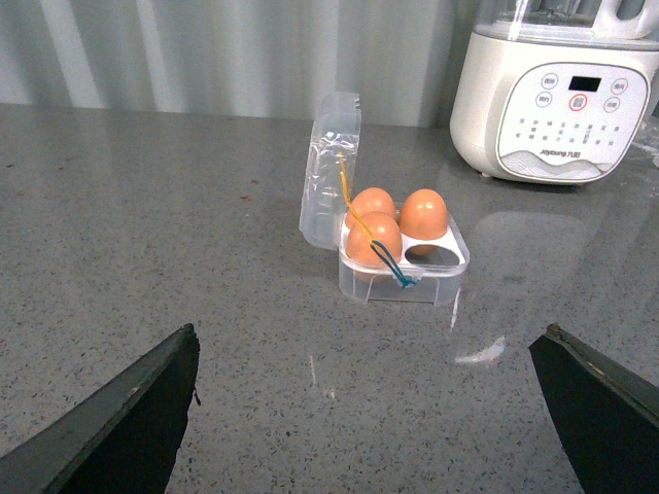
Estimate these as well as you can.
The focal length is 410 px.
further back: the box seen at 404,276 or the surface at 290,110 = surface at 290,110
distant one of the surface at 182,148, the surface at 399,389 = surface at 182,148
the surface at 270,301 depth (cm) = 31.6
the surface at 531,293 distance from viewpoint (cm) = 34.1
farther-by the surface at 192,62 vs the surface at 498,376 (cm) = 44.3
